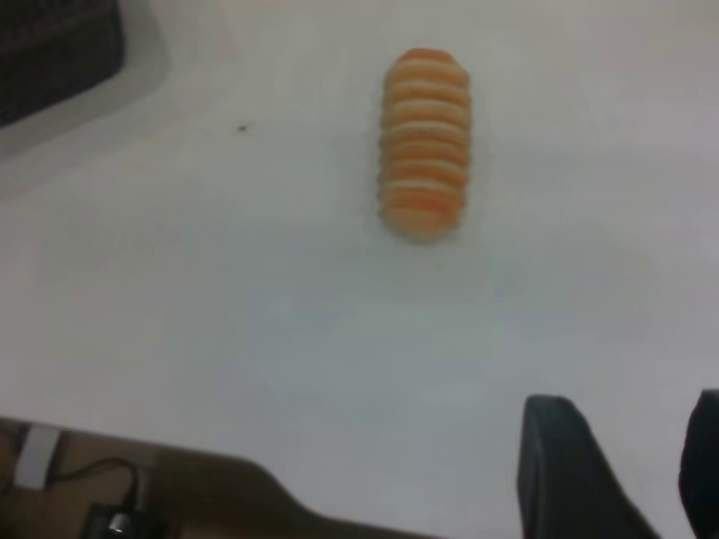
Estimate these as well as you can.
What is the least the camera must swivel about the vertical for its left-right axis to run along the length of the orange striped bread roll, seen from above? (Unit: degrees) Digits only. 87
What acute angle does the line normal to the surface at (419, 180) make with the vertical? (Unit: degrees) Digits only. 2
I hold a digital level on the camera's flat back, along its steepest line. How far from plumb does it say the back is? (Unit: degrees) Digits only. 65
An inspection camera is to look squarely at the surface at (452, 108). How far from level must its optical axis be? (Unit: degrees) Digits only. 63
